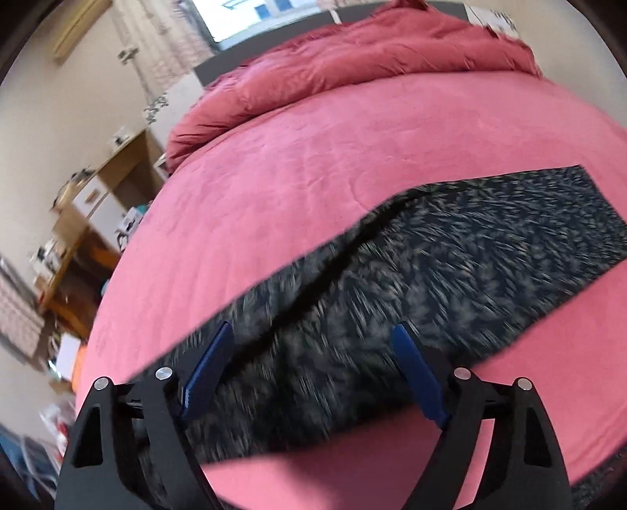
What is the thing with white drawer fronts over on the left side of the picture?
It looks like a wooden desk with white drawers.
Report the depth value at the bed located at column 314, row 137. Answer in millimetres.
approximately 430 mm
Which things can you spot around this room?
Bed, dark patterned cloth, red quilt, desk, curtains, window, gripper fingers
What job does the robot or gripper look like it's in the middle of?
Handling or folding a garment
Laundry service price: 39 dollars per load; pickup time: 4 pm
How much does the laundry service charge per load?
39 dollars
